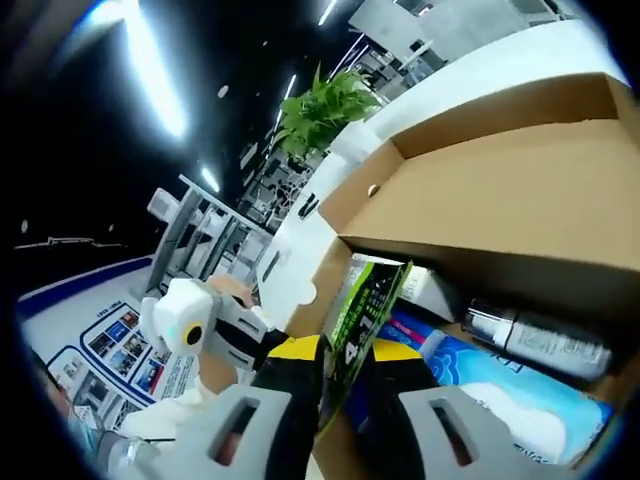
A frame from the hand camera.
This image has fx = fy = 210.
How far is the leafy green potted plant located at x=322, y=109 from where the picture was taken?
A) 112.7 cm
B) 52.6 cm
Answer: B
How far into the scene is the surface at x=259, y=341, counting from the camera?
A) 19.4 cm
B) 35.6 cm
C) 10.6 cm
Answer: A
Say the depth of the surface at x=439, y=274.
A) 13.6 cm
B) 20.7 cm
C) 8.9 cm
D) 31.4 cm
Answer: A
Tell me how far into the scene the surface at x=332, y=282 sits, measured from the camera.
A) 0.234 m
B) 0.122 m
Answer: A
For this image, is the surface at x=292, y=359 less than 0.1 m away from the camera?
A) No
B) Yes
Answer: B
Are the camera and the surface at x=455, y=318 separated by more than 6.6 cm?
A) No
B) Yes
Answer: B
